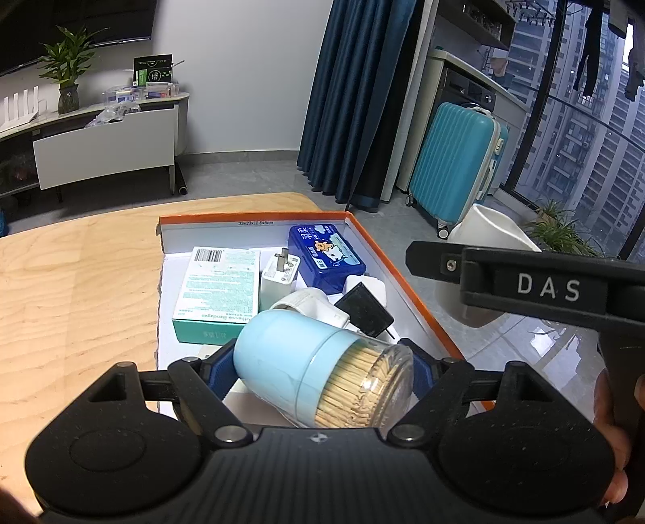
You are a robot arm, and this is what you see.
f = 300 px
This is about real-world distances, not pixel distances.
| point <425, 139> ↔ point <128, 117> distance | 143 centimeters |
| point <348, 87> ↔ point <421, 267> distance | 126 centimeters |
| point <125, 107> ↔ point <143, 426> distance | 122 centimeters |
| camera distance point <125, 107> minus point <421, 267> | 67 centimeters |
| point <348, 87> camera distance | 112 centimeters |
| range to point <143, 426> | 5 centimeters |
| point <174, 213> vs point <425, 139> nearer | point <174, 213> |
